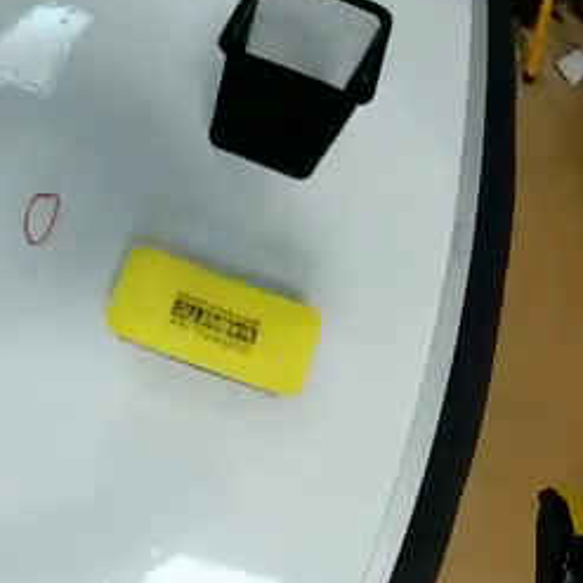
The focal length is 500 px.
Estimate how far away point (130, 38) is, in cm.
32.1
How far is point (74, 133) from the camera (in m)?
0.295
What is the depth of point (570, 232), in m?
1.330
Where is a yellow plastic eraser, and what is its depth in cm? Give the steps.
Position in the image: (175, 305)
Edge pixels: (115, 285), (312, 358)
Span in the image = sqrt((312 - 115)**2 + (358 - 285)**2) = 210 px
True span ~ 11.0 cm
Distance from the camera = focal length * true span / span in the image = 500 * 11.0 / 210 = 26.2 cm
